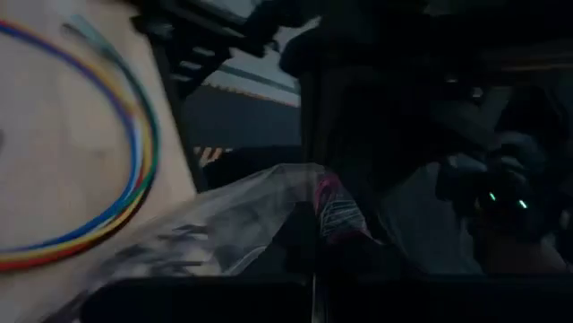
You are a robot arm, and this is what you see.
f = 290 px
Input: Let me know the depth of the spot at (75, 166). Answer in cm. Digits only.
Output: 26.6
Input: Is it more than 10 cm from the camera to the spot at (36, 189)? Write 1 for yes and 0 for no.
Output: 1
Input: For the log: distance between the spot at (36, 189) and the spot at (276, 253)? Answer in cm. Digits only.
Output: 26.5
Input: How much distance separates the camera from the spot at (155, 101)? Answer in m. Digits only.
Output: 0.375
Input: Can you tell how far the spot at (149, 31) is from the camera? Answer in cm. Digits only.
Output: 42.2
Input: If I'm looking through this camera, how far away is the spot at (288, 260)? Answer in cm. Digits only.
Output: 6.4
